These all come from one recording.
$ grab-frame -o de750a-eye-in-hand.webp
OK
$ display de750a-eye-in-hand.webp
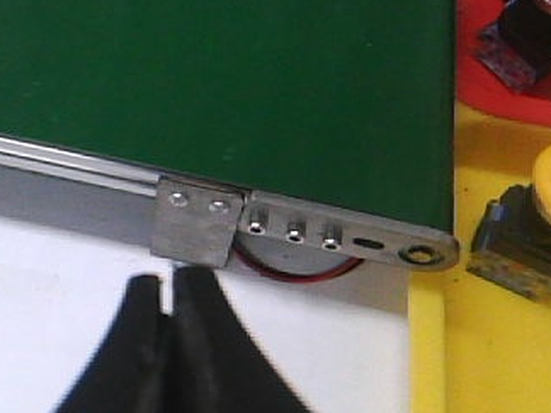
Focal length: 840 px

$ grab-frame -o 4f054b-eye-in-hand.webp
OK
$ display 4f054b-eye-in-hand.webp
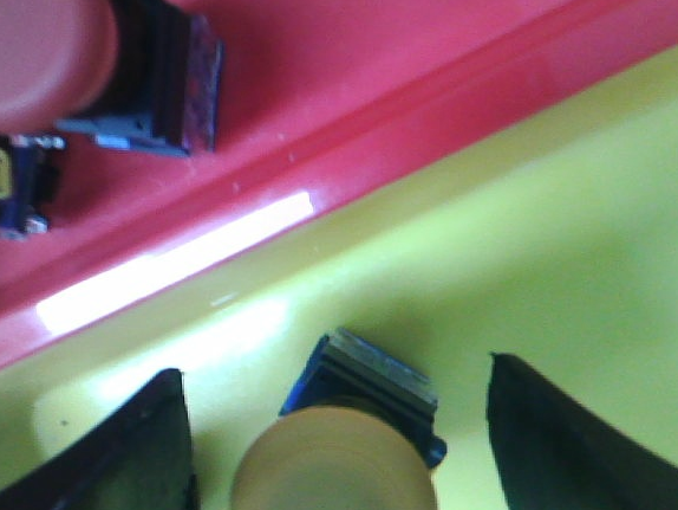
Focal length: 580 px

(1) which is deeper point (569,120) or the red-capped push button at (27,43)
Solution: I'd go with point (569,120).
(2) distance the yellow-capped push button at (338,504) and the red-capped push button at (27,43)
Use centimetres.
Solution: roughly 9.4cm
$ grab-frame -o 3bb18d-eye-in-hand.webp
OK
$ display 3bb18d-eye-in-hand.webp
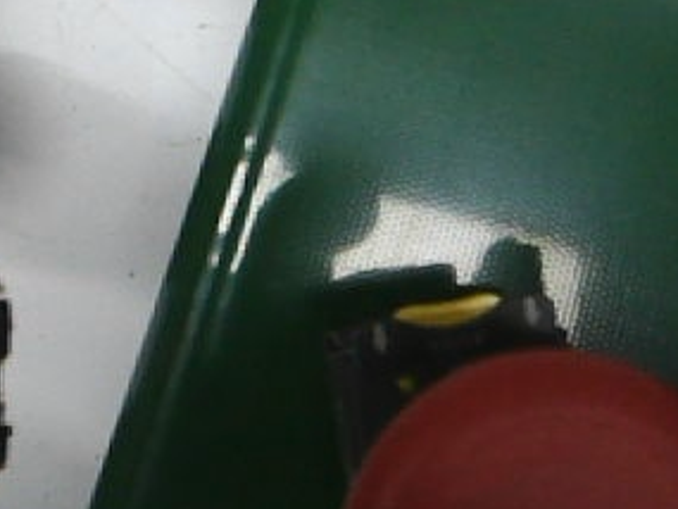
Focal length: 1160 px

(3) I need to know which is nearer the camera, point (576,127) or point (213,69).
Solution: I'd say point (576,127).
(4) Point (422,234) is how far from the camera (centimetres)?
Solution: Approximately 17.7cm.
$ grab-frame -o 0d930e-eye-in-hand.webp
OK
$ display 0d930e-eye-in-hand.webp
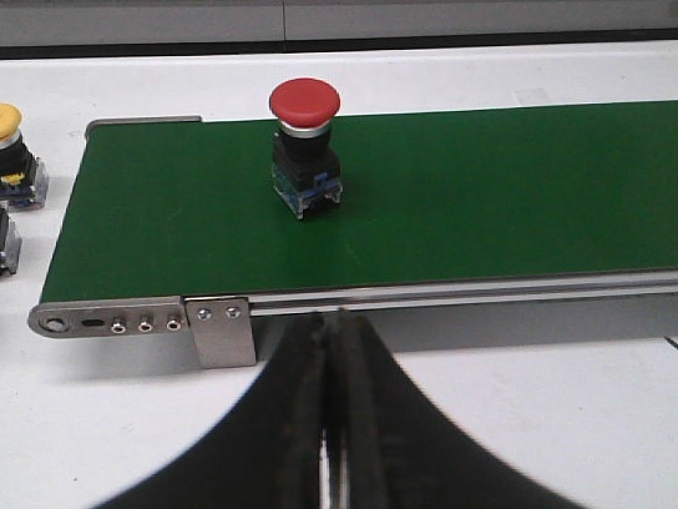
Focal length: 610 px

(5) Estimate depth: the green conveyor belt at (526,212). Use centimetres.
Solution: It's about 36.9cm away.
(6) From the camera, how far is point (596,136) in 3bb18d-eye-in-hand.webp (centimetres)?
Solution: Around 17.8cm.
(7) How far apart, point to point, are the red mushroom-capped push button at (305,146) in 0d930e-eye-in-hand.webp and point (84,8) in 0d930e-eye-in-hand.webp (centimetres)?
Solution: About 35.0cm, straight-line.
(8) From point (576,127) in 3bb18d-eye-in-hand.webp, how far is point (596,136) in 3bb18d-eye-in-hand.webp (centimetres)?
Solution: roughly 0.3cm
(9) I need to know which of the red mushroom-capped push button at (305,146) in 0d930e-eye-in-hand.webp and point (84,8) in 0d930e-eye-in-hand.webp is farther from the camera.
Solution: The farther one is point (84,8) in 0d930e-eye-in-hand.webp.
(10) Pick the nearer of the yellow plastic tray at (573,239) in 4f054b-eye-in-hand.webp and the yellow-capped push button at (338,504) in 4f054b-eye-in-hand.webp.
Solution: The yellow-capped push button, I think.
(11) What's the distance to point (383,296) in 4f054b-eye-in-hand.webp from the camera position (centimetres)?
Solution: Close to 17.8cm.
